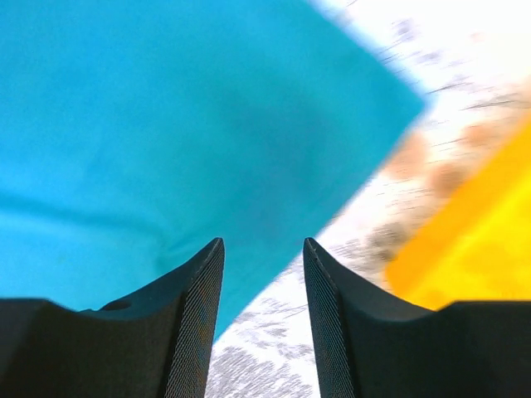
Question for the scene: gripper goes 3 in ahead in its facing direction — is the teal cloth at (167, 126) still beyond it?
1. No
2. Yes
2

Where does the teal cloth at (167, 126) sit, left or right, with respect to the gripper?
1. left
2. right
1

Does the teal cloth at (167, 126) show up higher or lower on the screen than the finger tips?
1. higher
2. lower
1

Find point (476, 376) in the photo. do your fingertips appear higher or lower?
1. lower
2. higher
2

